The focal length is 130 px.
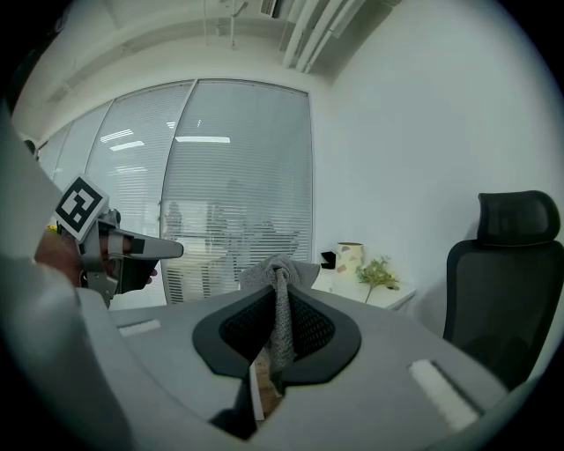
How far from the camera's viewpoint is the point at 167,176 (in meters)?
0.724

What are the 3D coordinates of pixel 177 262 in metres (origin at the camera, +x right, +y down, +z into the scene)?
(-0.717, 0.280, 0.746)

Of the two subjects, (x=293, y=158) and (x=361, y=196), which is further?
(x=293, y=158)

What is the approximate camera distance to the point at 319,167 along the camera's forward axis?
951mm

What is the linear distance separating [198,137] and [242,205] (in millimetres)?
613

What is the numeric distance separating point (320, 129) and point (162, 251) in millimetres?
1256

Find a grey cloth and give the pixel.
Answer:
(280, 308)

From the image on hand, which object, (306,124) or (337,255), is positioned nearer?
(337,255)

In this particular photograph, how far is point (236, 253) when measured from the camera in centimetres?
84.8

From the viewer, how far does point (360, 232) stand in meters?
0.792

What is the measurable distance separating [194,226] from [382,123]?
1348mm

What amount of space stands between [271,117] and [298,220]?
2.802ft

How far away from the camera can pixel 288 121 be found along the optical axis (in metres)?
0.940

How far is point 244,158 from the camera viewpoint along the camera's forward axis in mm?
859

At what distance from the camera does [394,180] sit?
569 mm

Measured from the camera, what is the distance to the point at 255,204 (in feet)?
2.883

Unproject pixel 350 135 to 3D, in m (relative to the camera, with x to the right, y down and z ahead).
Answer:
(0.517, -0.667, 0.852)

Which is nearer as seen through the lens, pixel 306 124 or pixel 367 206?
pixel 367 206
